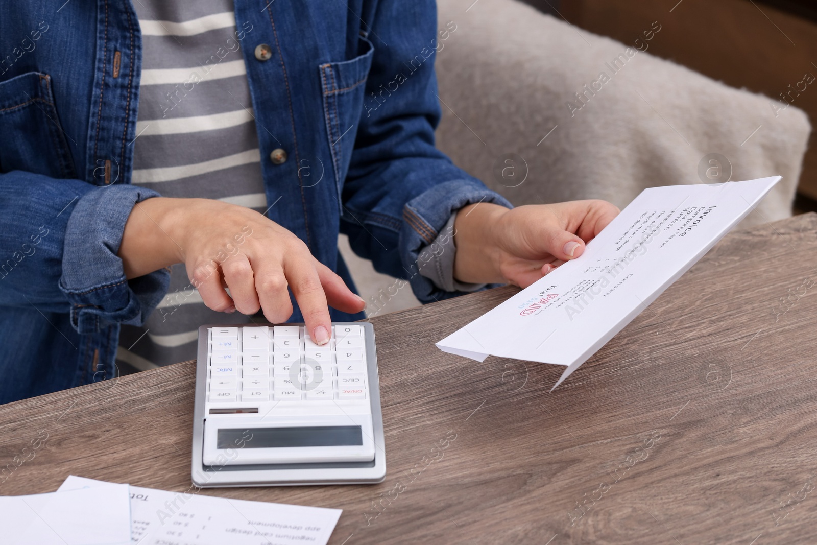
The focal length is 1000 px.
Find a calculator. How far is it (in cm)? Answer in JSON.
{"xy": [286, 407], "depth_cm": 55.7}
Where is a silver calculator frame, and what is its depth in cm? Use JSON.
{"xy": [287, 471], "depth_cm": 53.3}
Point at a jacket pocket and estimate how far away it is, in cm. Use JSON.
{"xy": [344, 105], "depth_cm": 82.1}
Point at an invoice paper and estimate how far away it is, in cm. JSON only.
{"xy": [610, 277], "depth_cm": 60.6}
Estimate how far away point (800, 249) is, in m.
0.714
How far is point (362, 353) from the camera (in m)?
0.594
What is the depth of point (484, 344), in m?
0.566
